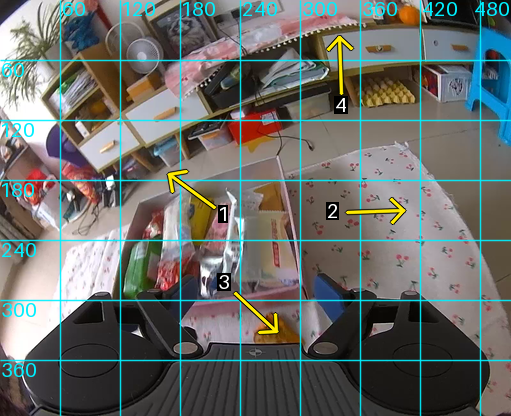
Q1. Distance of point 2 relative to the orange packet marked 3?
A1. Just about 19.9 centimetres.

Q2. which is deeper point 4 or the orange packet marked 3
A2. point 4

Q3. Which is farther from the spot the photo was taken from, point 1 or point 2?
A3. Point 1 is further away.

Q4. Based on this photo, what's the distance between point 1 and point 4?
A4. They're about 101.6 centimetres apart.

